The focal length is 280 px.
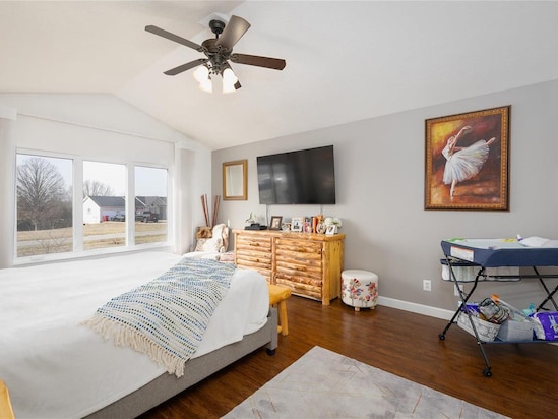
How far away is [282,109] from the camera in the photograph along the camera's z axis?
3784mm

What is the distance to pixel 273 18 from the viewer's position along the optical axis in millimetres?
2418

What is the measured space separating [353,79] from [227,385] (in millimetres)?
3105

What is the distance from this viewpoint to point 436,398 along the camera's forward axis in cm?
184

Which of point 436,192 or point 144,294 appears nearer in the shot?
point 144,294

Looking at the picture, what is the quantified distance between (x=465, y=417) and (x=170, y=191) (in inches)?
187

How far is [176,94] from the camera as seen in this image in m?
3.75

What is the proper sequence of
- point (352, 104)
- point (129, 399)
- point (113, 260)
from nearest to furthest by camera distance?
point (129, 399) < point (113, 260) < point (352, 104)

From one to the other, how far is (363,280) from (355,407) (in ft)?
5.53

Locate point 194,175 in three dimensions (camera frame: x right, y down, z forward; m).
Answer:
(-1.62, -0.65, 5.20)

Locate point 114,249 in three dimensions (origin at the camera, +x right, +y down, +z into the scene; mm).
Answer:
(-2564, 623, 4166)

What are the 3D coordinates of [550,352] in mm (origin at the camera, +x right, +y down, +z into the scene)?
(2312, 1221, 2487)

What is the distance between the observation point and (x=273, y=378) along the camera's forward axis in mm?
1999

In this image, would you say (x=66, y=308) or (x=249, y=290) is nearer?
(x=66, y=308)

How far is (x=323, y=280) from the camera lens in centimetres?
355

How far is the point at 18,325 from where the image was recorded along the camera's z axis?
1.31 m

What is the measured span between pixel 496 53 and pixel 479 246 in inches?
65.5

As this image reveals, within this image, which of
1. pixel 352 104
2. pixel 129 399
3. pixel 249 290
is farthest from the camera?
pixel 352 104

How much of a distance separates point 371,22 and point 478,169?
181 cm

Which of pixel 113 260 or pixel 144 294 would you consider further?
pixel 113 260

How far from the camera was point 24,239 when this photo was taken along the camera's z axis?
11.1 feet

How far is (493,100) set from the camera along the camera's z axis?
2.87m

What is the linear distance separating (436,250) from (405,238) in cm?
35
